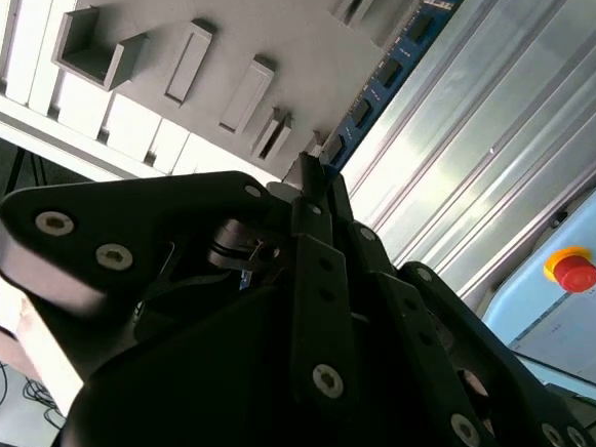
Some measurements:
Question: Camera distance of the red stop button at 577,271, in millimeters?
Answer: ~322 millimeters

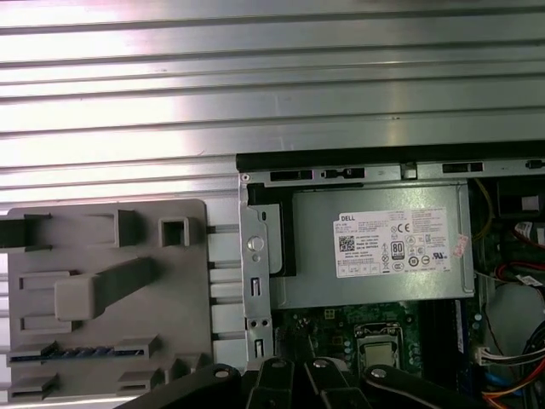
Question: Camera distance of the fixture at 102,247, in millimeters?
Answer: ~339 millimeters

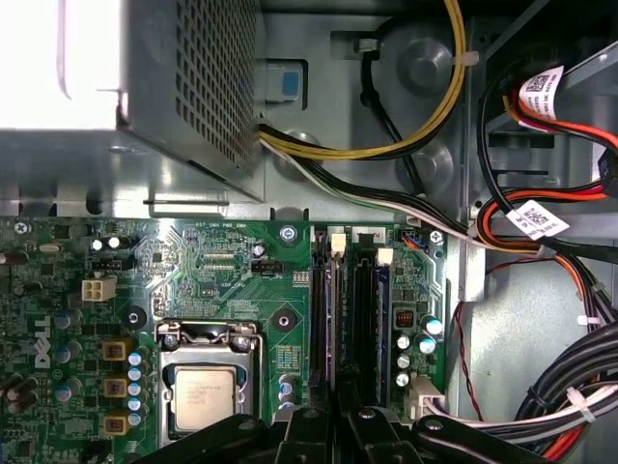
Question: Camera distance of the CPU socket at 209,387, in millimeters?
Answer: ~185 millimeters

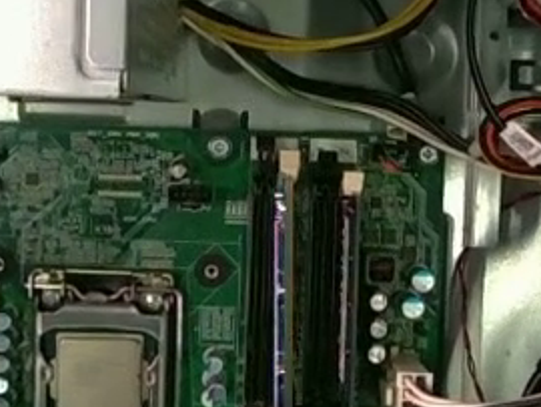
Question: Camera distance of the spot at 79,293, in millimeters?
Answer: ~276 millimeters

